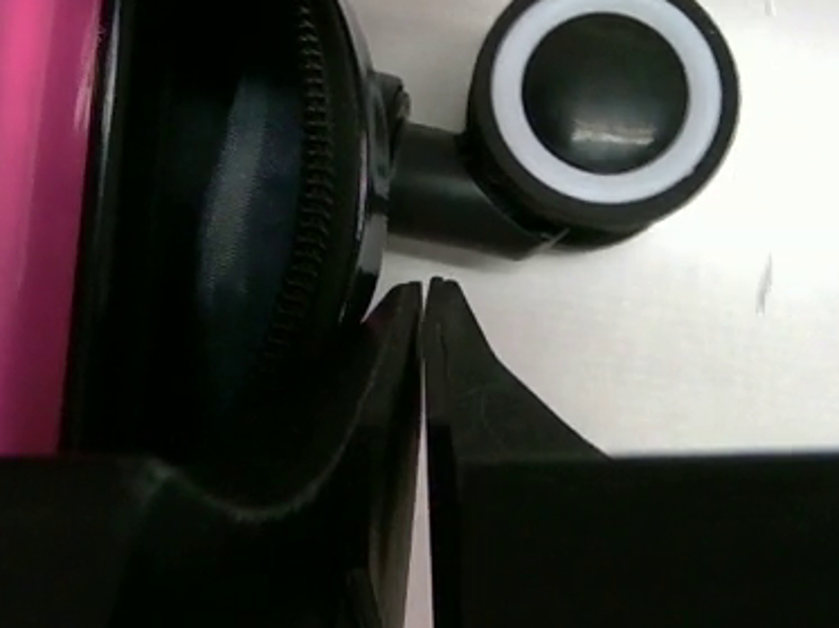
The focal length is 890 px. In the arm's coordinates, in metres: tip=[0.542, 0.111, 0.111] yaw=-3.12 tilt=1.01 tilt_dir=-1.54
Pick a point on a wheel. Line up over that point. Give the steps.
Wheel: at (608, 86)
Going straight down, the gripper lands at: (444, 300)
Gap right in the picture ~ 0.034 m
Gap up in the picture ~ 0.039 m
Picture right, in the arm's axes = (cos(yaw), sin(yaw)) = (cos(-3.12), sin(-3.12)) = (-1.000, -0.022)
Picture up, in the arm's axes = (-sin(yaw), cos(yaw)) = (0.022, -1.000)
Move = gap right * picture right + gap up * picture up = 0.034 * (-1.000, -0.022) + 0.039 * (0.022, -1.000) = (-0.033, -0.040) m
Goal = tip + move = (0.542, 0.111) + (-0.033, -0.040) = (0.509, 0.071) m
Distance to move = sqrt((-0.033)**2 + (-0.040)**2) = 0.052 m
Lined up already (within 0.02 m)? 0.052 >= 0.02, so no
